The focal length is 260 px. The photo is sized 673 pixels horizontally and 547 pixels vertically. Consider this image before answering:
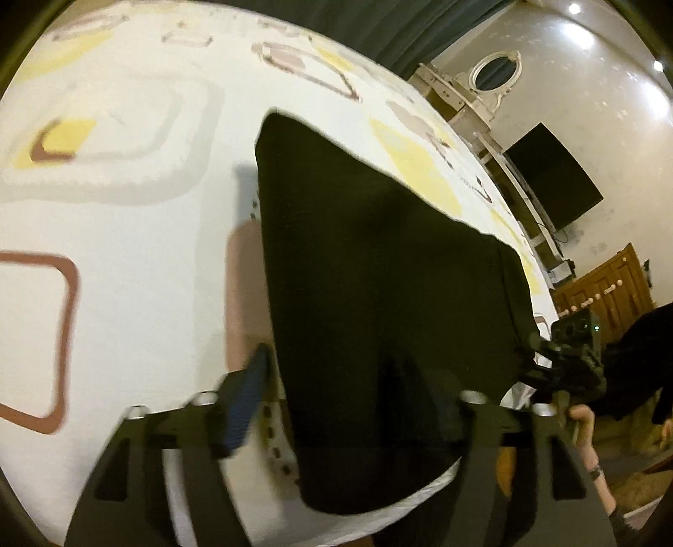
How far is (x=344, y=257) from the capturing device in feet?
0.479

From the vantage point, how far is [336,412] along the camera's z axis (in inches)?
4.31

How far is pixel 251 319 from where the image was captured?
13.6cm

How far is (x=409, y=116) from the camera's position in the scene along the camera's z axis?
0.614m

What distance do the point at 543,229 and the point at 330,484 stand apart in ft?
6.107

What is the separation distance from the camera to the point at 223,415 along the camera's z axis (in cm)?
6.7

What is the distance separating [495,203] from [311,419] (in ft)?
2.750

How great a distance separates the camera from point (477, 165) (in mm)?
873

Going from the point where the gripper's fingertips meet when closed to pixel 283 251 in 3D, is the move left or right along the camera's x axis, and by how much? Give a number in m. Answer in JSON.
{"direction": "left", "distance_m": 0.029}

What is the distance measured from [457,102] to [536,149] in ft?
2.691

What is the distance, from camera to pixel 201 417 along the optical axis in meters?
0.063

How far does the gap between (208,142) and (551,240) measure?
184.6 cm

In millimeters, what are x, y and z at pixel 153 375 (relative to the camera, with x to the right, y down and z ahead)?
(-88, 44, 93)

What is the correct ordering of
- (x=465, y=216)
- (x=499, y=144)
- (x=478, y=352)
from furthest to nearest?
(x=499, y=144), (x=465, y=216), (x=478, y=352)

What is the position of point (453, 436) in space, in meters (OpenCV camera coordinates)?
(0.033, 0.045, 0.061)

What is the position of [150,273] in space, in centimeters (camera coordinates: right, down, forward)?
(-10.2, -0.5, 11.3)

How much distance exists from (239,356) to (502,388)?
252 mm

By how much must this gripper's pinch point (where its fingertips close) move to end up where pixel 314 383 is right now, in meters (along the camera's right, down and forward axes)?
(-0.011, 0.012, -0.017)

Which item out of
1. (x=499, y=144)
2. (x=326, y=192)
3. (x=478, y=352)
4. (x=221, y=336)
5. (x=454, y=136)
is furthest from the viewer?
(x=499, y=144)

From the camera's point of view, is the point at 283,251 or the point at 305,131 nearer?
the point at 283,251

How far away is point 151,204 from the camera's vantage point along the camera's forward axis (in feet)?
0.418

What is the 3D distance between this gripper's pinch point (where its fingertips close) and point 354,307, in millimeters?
24

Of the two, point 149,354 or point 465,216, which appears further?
point 465,216

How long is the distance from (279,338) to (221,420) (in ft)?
0.191

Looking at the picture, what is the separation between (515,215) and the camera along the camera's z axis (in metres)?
1.509

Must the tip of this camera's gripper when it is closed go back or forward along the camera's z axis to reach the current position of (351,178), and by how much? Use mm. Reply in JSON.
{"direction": "forward", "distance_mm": 50}

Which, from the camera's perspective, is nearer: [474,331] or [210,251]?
[210,251]
